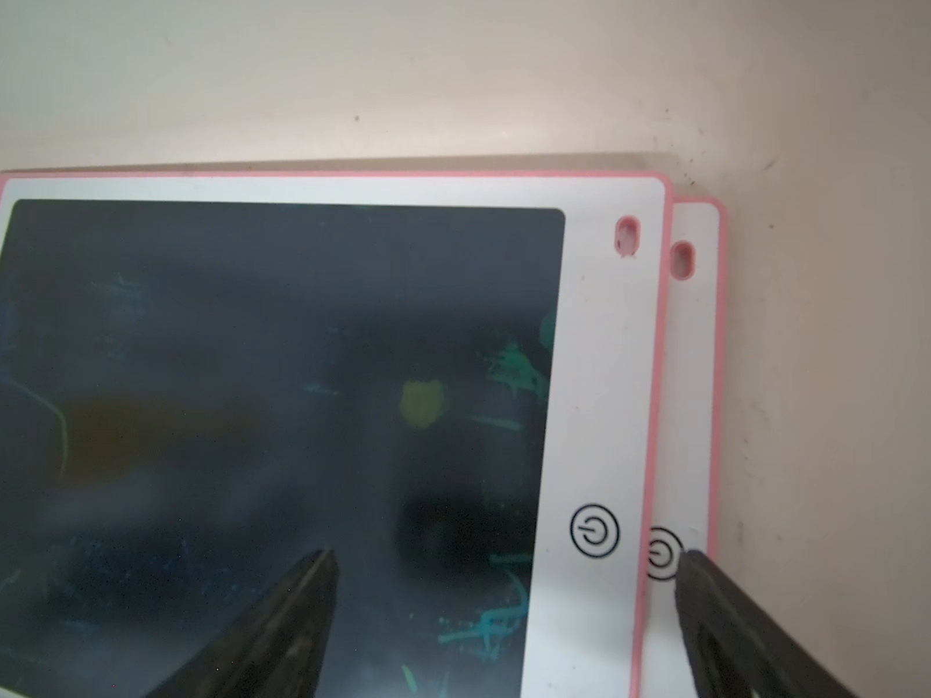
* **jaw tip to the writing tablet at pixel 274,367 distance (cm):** 9
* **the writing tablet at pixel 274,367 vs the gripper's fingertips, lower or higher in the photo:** higher
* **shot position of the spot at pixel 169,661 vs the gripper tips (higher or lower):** lower
